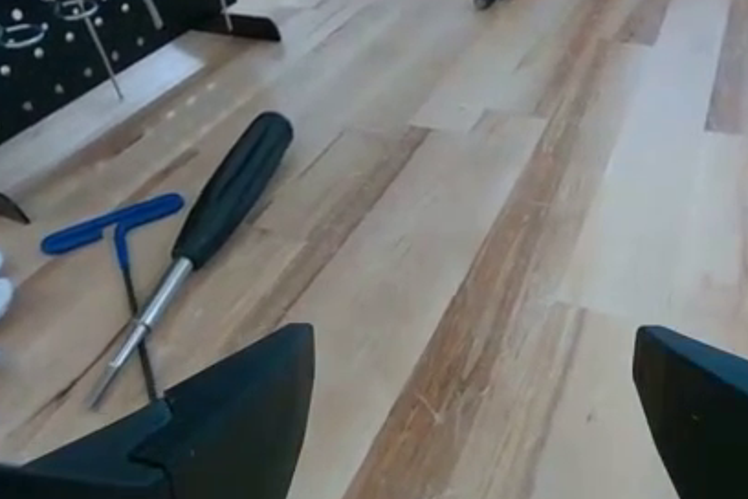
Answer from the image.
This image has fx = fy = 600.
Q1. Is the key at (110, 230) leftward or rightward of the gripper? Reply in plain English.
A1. Horizontally, the key at (110, 230) is offset from the gripper to the left.

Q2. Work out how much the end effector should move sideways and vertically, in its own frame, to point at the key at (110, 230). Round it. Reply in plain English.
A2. Aligning the claw with the key at (110, 230) in the end effector's frame takes 19 cm left and 5 cm down.

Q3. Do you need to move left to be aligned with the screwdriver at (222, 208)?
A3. yes

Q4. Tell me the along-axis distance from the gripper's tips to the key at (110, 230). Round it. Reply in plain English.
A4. Projected onto the approach axis, the distance from the fingertips to the key at (110, 230) comes to 23 cm.

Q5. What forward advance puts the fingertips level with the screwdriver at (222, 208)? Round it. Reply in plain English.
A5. Projected onto the approach axis, the distance from the fingertips to the screwdriver at (222, 208) comes to 21 cm.

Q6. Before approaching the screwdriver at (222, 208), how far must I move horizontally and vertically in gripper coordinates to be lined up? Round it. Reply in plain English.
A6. To line the gripper up with the screwdriver at (222, 208) in its own frame, it should move 12 cm left and 3 cm down.

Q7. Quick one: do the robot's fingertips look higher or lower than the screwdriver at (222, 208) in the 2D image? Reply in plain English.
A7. The robot's fingertips are lower in the 2D image.

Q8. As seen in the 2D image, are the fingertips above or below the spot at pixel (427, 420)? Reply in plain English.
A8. In the 2D image, the fingertips are above the spot at pixel (427, 420).

